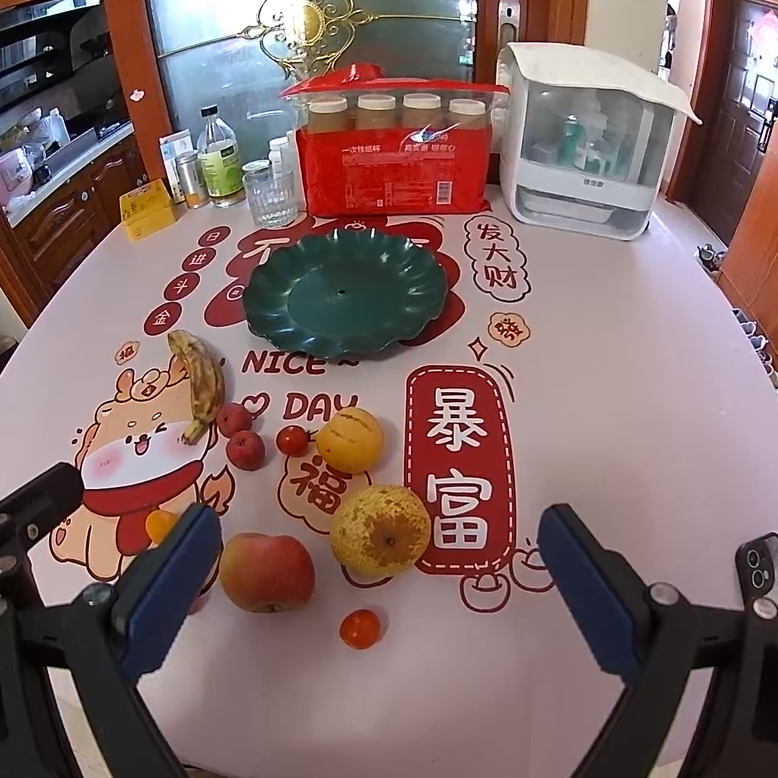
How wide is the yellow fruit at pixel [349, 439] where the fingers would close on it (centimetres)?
It's about 5cm across.
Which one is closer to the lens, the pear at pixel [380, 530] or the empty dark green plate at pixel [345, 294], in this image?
The pear is nearer.
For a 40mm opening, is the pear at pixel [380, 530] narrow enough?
No.
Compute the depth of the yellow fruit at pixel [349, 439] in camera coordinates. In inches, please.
About 12in from the camera.
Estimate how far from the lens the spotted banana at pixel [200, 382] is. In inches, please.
That's 15in.
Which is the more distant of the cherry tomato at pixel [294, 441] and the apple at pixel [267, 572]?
the cherry tomato
